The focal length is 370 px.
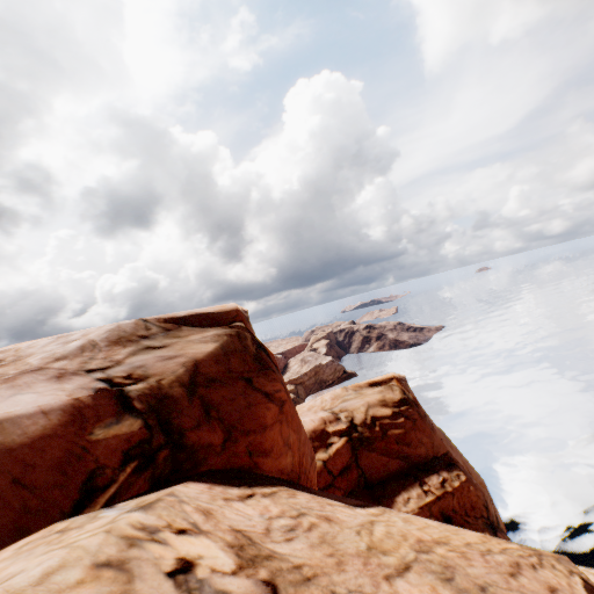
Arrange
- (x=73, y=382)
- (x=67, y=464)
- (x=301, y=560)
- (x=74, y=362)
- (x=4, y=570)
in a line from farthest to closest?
(x=74, y=362) > (x=73, y=382) > (x=67, y=464) > (x=301, y=560) > (x=4, y=570)

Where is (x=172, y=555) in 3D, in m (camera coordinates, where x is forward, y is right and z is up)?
(4.30, -1.48, -3.10)

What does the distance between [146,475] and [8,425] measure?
2.31m

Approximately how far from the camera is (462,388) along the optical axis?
73542 mm

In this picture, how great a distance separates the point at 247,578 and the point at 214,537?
0.84m

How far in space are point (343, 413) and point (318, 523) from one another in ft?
61.6

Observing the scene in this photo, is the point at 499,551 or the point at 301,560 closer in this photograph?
the point at 301,560

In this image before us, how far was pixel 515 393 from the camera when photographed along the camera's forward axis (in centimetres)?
6389

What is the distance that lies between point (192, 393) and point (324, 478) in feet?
45.4

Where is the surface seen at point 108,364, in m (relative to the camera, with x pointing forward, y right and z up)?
(8.84, -4.42, -1.66)

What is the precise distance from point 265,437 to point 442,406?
67.0 metres

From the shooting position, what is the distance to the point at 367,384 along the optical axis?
28724mm

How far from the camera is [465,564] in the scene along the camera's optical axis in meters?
5.79

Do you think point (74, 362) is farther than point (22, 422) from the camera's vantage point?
Yes

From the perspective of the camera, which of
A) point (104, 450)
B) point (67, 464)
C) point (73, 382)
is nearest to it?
point (67, 464)

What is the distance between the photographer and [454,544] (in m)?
6.56

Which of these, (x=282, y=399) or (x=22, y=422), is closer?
(x=22, y=422)

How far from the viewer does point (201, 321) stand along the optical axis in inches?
460

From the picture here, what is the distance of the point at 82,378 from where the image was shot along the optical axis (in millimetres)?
8112

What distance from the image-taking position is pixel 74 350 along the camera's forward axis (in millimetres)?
9158

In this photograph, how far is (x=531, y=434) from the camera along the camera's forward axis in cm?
4970

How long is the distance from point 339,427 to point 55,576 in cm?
2080

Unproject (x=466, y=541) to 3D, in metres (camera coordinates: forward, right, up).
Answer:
(6.97, 3.39, -4.90)
